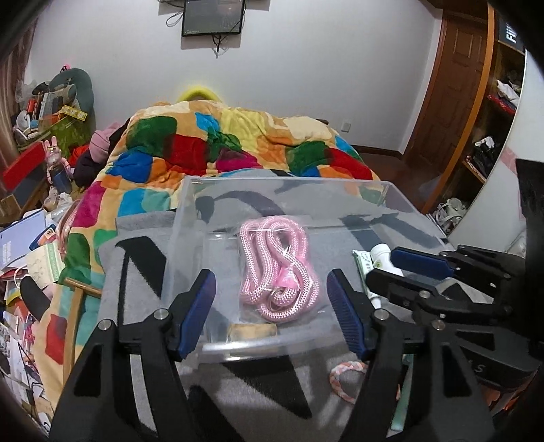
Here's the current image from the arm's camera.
real distance the surface at (x=156, y=107) to the surface at (x=311, y=140) - 58 cm.
range to the tan block - 15 cm.
distance camera to the surface at (x=369, y=162) - 184 cm.
3D dist the colourful quilt at (x=221, y=136) to the surface at (x=304, y=95) - 117 cm.
